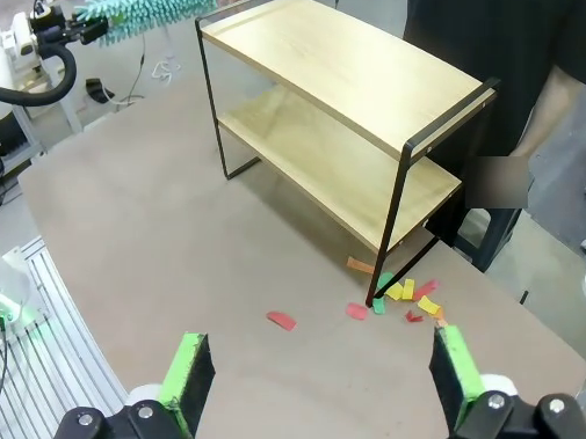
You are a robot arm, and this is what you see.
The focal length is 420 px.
What is the Euclidean distance between the spot at pixel (443,104) and the spot at pixel (515,118)? Measure in cm. Use a full sentence.
Going straight from the spot at pixel (443,104) to the spot at pixel (515,118) covers 38.9 centimeters.
which of the spot at pixel (456,57) and the spot at pixel (530,243) does the camera see from farther away
Use a full sentence.
Of the two, the spot at pixel (456,57) and the spot at pixel (530,243), the farther is the spot at pixel (530,243).
Need the closer of the spot at pixel (515,118) and the spot at pixel (9,137) to the camera. Use a full sentence.
The nearer to the camera, of the spot at pixel (515,118) and the spot at pixel (9,137), is the spot at pixel (515,118).
Say how much deeper the spot at pixel (535,103) sits than the spot at pixel (443,104). Measure in cm. Use a full sentence.
Along the optical axis, the spot at pixel (535,103) is offset behind the spot at pixel (443,104) by 25.5 centimeters.
Could you tell me how far apart the spot at pixel (535,103) and the spot at pixel (530,243) really are? Measure in cm. Use a full sentence.
Between the spot at pixel (535,103) and the spot at pixel (530,243), the distance is 123.5 centimeters.
Is the spot at pixel (282,262) more than 60 centimeters from where the picture was taken? Answer yes or no.
Yes
